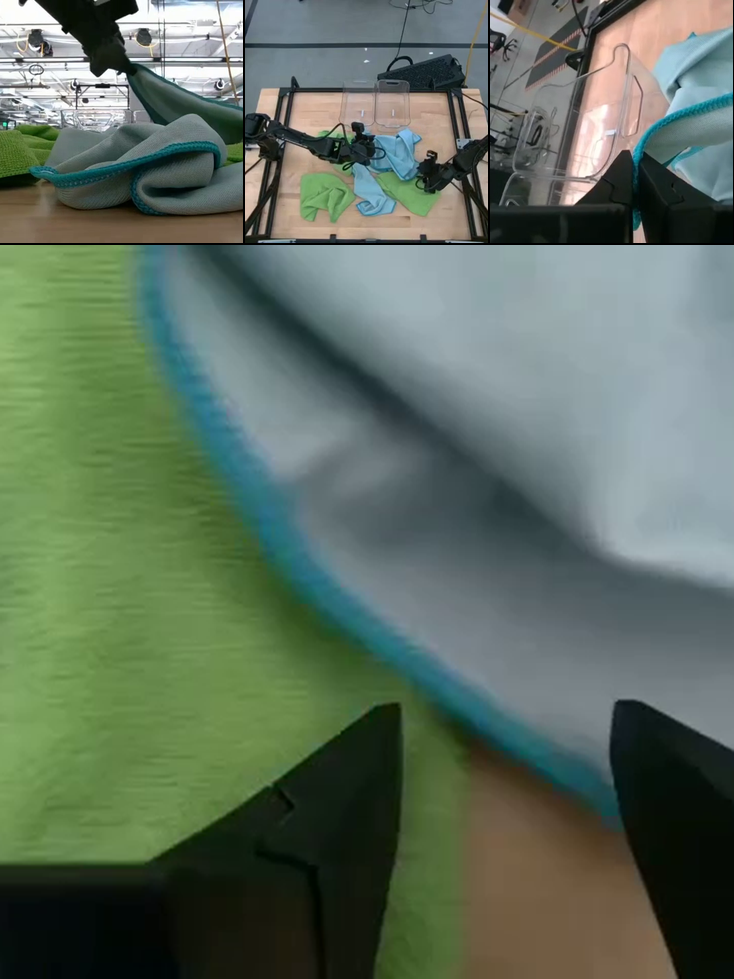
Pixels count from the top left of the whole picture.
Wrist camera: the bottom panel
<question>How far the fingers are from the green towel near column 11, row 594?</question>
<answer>0.081 m.</answer>
